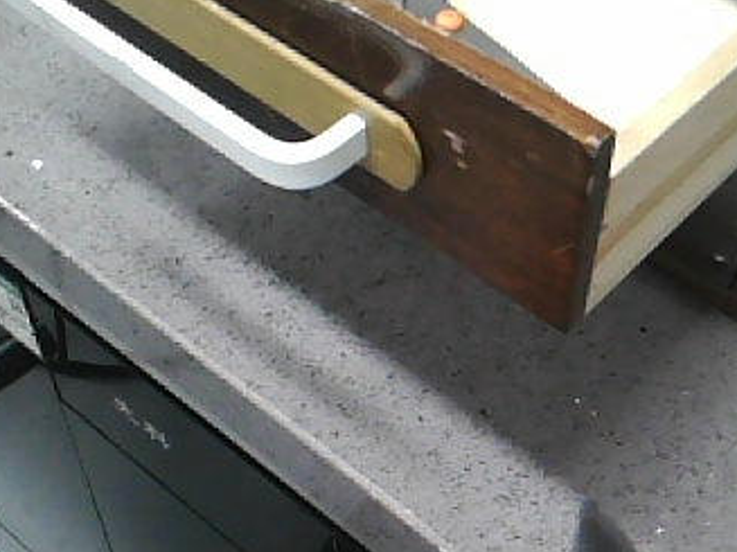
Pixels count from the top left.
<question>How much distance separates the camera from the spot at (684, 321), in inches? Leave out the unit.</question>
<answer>18.8</answer>
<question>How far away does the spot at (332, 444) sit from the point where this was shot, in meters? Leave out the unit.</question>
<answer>0.435</answer>
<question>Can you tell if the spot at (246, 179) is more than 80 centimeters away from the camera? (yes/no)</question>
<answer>no</answer>
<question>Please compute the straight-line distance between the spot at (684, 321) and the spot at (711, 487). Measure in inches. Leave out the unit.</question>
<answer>3.3</answer>
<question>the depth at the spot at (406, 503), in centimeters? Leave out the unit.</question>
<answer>41.7</answer>
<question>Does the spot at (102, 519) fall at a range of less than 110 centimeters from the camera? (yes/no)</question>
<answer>yes</answer>
